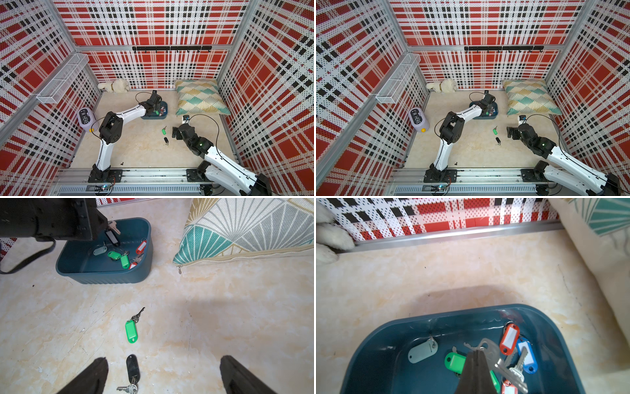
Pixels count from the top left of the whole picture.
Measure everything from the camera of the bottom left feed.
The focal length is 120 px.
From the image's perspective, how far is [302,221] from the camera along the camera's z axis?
162 mm

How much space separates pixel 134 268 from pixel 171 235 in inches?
6.93

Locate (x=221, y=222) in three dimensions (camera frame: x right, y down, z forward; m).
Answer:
(0.101, -0.107, 0.187)

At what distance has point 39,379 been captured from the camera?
0.282m

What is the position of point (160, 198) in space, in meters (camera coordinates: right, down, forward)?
(0.013, -0.353, 0.476)

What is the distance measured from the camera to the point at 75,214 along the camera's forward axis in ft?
0.675

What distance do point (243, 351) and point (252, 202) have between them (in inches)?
8.91

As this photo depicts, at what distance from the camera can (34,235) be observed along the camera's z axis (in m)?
0.173

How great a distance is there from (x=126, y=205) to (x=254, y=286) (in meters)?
0.514

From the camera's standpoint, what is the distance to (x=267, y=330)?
0.216 m

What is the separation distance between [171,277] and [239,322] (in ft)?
0.570

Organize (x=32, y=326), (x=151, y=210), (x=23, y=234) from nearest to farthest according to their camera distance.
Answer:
1. (x=23, y=234)
2. (x=32, y=326)
3. (x=151, y=210)

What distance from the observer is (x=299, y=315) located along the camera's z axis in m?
0.213

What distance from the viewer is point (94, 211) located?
8.43 inches

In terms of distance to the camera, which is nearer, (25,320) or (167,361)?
(167,361)

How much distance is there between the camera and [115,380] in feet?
0.801

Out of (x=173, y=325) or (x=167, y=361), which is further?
(x=173, y=325)
